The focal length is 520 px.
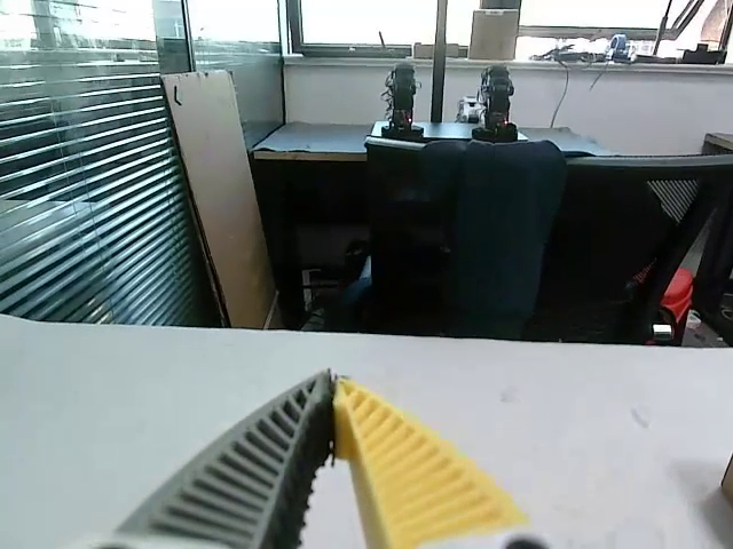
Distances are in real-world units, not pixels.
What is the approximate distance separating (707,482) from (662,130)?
6.616 feet

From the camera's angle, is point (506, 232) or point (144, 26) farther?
point (144, 26)

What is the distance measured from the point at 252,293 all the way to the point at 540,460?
3.861ft

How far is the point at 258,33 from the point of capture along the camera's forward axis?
70.34 inches

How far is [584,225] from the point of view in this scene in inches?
26.06

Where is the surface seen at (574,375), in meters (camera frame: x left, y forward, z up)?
(-0.204, 0.514, -0.101)

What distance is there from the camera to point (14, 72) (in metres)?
0.701

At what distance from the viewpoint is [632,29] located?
204.9cm

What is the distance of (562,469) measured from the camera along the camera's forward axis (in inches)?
15.74

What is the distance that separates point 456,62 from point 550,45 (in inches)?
15.94

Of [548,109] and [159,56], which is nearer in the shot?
[159,56]

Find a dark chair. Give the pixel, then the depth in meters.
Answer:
(493, 229), 0.575 meters

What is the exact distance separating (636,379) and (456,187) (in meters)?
0.270

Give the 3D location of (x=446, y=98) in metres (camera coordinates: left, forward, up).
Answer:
(-0.311, 2.084, 0.708)

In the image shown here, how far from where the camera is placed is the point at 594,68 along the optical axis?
1.984 metres

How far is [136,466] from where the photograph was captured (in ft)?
1.332

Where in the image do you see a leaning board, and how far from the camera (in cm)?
(223, 206), 128.1 cm

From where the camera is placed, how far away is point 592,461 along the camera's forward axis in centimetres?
40.7

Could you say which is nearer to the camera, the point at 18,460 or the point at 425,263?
the point at 18,460
